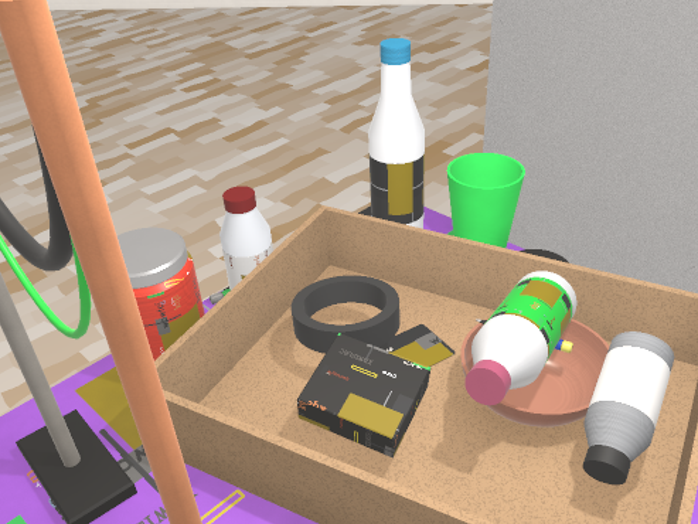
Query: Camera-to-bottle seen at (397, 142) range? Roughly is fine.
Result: 73 centimetres
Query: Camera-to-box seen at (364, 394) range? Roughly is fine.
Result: 53 centimetres
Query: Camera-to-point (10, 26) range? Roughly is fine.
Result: 18 centimetres
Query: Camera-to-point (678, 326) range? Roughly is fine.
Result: 62 centimetres
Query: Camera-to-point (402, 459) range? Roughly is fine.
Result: 56 centimetres
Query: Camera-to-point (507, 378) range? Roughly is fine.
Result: 49 centimetres
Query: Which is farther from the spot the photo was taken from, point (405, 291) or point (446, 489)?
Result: Point (405, 291)
